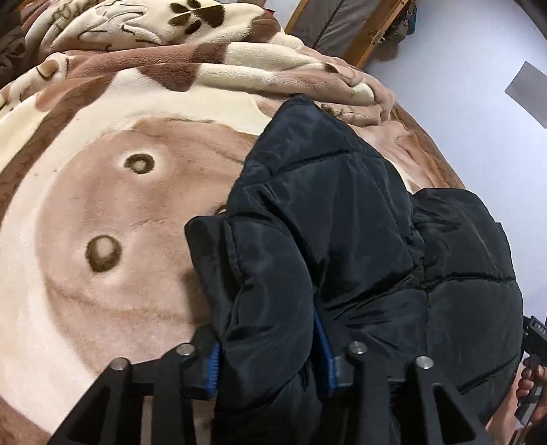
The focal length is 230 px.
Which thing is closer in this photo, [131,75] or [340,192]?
[340,192]

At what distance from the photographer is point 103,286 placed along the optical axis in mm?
124

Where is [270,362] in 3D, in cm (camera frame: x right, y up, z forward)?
(-0.1, -5.4, 7.7)

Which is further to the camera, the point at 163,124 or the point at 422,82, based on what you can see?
the point at 422,82

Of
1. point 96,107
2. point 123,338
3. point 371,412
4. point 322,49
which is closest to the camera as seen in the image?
point 371,412

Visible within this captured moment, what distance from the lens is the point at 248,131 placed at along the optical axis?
0.281m

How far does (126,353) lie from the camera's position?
10.6 cm

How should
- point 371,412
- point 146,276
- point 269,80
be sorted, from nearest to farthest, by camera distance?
1. point 371,412
2. point 146,276
3. point 269,80

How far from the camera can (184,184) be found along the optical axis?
0.654ft

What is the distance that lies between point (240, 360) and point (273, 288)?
32mm

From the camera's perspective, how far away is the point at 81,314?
0.106 meters

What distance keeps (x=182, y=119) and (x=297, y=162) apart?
0.198 meters

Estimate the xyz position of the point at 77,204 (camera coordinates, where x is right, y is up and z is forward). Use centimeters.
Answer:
(-16.8, 2.1, 14.5)

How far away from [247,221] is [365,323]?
99 mm

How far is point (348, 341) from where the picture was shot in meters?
0.077

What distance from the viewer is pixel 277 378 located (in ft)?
0.247

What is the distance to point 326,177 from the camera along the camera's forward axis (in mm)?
134

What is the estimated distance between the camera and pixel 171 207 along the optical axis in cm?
18.2

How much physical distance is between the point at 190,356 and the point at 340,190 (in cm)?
11.9

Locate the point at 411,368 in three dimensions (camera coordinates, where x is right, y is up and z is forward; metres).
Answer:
(0.051, -0.051, 0.060)

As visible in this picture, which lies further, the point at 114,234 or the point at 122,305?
the point at 114,234

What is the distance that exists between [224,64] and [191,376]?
1.403 feet

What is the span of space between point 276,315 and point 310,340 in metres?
0.019
